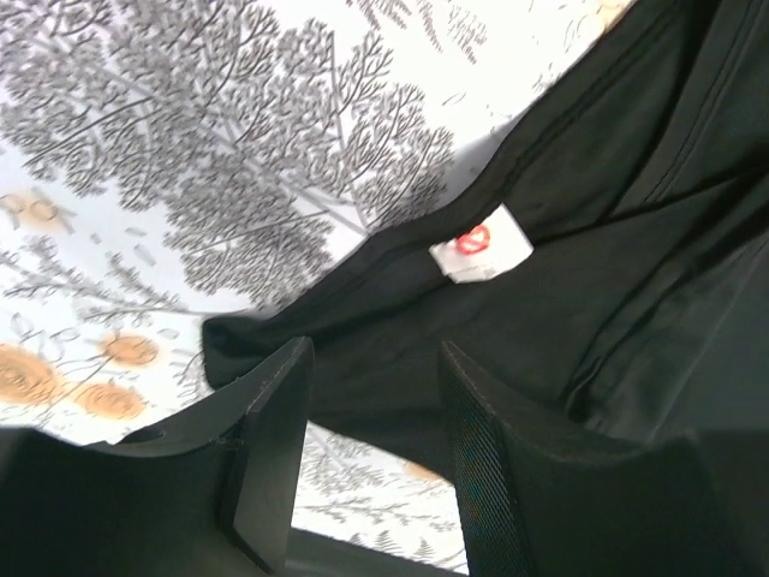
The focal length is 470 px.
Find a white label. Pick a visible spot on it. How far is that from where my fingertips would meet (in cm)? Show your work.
Where the fingertips would meet: at (370, 350), depth ≈ 14.9 cm
White label: at (495, 247), depth ≈ 16.6 cm
Forward = object depth - fingertip depth = 16.6 - 14.9 = 1.7 cm
Right of the fingertips ≈ 4.4 cm
Down from the fingertips ≈ -3.4 cm
Total distance = sqrt(forward^2 + right^2 + down^2) = sqrt(1.7^2 + 4.4^2 + (-3.4)^2) = 5.8 cm
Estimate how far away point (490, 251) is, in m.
0.167
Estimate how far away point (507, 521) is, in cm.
6.8
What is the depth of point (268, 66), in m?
0.129
